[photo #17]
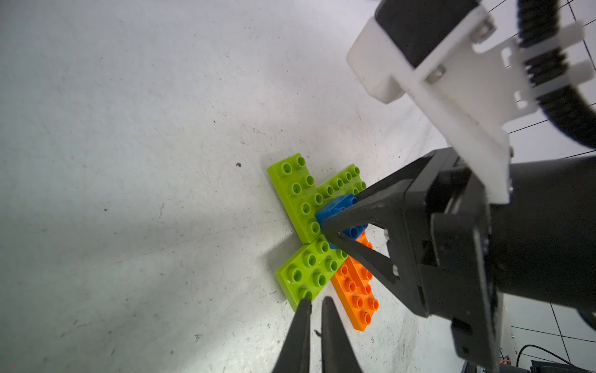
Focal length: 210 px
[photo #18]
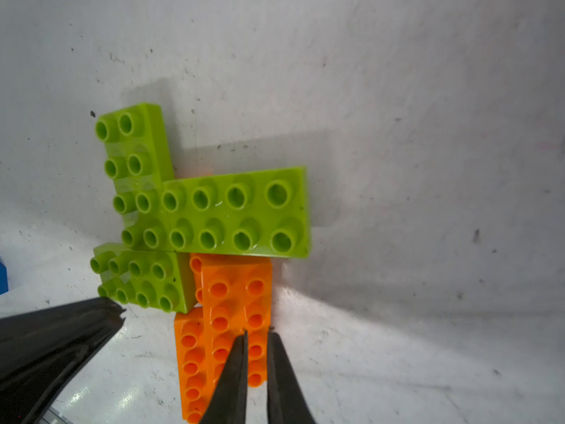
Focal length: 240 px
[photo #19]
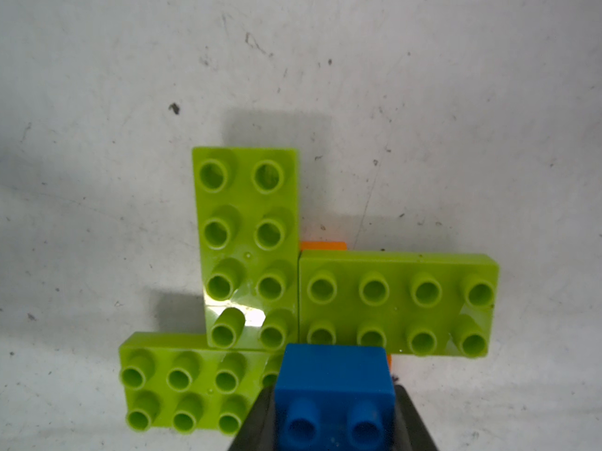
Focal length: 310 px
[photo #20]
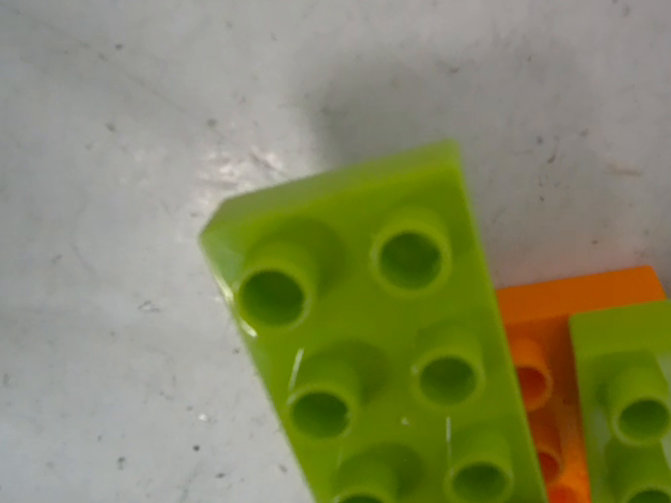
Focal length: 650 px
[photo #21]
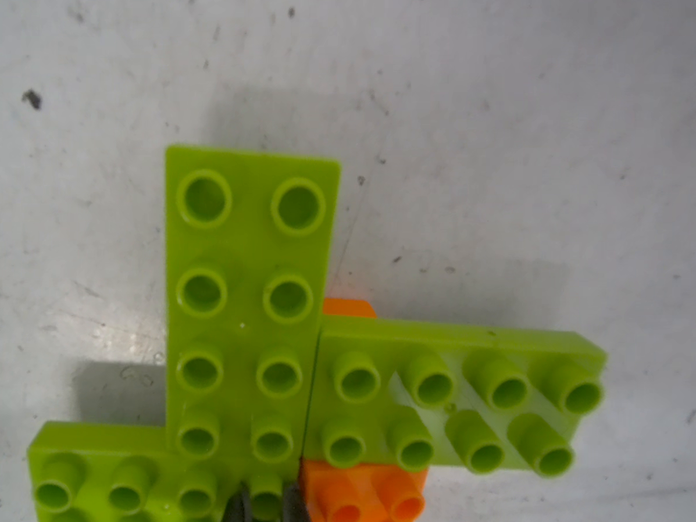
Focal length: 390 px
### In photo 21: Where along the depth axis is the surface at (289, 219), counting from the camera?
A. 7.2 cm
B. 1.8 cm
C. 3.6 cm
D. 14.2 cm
A.

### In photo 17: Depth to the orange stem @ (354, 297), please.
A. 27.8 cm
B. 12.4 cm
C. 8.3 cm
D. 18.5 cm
D.

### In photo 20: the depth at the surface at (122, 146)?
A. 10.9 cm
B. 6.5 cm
A.

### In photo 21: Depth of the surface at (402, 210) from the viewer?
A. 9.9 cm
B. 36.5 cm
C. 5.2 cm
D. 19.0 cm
A.

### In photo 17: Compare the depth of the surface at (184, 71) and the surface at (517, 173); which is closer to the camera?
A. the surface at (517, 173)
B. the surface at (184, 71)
A.

